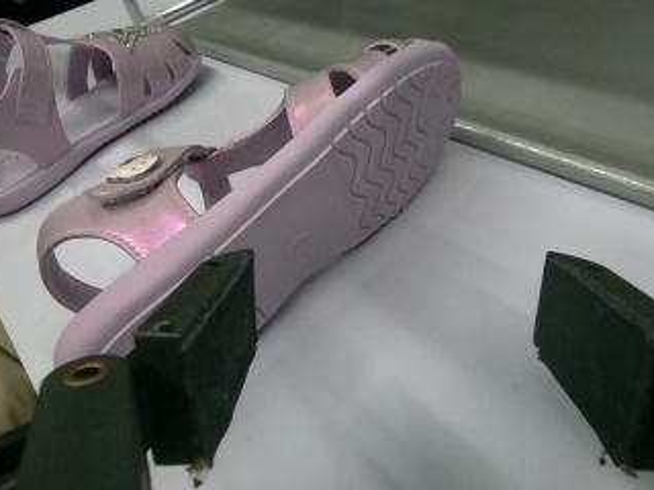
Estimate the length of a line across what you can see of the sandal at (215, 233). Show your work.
Actual size: about 16.8 cm
Endpoints: (64, 305), (455, 120)
Size in the image = sqrt((455 - 64)^2 + (305 - 120)^2) = 433 px
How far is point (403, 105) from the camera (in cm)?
15.3
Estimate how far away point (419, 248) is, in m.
0.183
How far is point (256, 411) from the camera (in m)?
0.149
